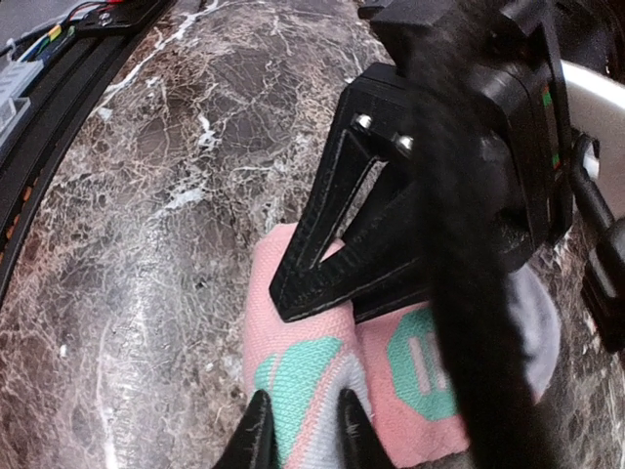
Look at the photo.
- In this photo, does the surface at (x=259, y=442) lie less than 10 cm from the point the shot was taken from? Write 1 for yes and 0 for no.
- 1
